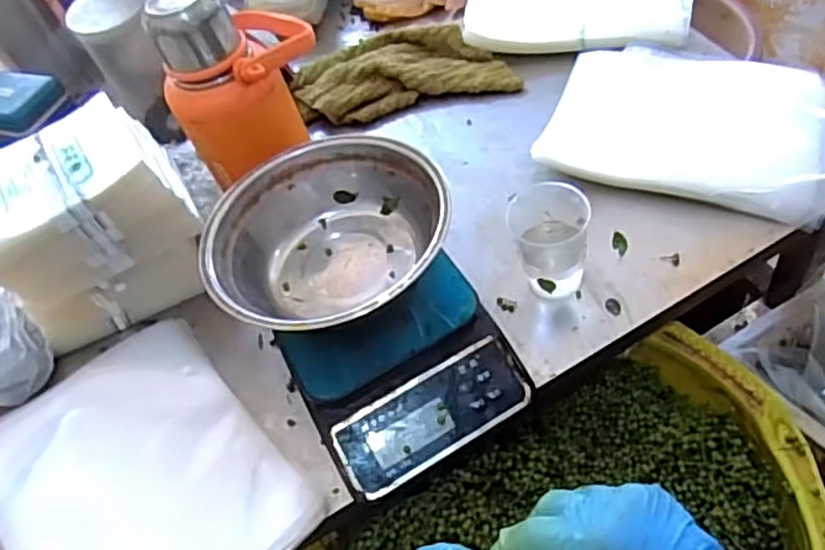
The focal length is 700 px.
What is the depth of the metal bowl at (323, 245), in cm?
55.9
